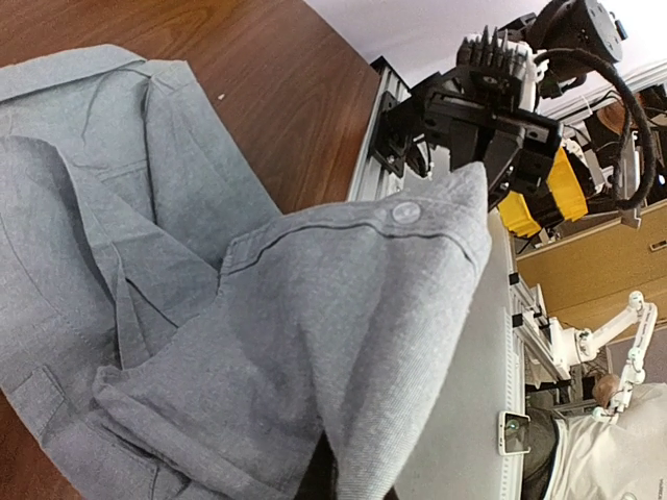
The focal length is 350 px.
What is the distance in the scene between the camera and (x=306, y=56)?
45.4 centimetres

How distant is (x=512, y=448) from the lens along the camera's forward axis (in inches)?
20.24

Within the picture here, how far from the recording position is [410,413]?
0.07 meters

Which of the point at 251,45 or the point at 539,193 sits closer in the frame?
the point at 251,45

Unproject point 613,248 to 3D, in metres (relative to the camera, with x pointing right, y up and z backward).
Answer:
(2.064, 0.091, -2.127)

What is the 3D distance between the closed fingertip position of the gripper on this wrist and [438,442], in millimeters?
363

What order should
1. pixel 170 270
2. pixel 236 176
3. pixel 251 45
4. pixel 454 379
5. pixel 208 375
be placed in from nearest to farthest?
1. pixel 208 375
2. pixel 170 270
3. pixel 236 176
4. pixel 251 45
5. pixel 454 379

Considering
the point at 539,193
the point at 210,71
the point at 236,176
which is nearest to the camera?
the point at 236,176

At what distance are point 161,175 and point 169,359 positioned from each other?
0.462 feet

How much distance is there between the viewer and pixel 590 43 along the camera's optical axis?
6.68 inches

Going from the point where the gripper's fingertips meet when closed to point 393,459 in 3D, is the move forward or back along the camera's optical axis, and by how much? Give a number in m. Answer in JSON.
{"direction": "back", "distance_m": 0.024}

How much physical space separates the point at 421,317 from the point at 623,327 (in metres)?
0.93

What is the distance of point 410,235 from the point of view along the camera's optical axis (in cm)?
10.9

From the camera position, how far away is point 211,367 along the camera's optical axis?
0.15m

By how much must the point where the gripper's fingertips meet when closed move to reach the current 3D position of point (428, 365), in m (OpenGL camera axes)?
(0.019, 0.028, 0.014)

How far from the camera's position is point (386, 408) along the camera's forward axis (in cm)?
7.3

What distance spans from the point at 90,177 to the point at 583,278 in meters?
2.84

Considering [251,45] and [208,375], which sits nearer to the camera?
[208,375]

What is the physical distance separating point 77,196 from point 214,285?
108 millimetres

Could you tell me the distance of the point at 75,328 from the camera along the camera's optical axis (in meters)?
0.16

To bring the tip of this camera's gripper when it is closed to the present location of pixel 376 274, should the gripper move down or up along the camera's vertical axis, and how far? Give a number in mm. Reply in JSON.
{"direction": "up", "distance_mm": 49}

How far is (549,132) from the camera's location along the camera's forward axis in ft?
0.65

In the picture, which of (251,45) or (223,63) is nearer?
(223,63)

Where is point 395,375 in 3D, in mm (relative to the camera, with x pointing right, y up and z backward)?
(12, -26, -77)

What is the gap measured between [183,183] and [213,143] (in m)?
0.05

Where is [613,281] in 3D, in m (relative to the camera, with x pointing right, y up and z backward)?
(1.998, -0.158, -2.057)

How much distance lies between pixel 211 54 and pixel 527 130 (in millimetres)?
322
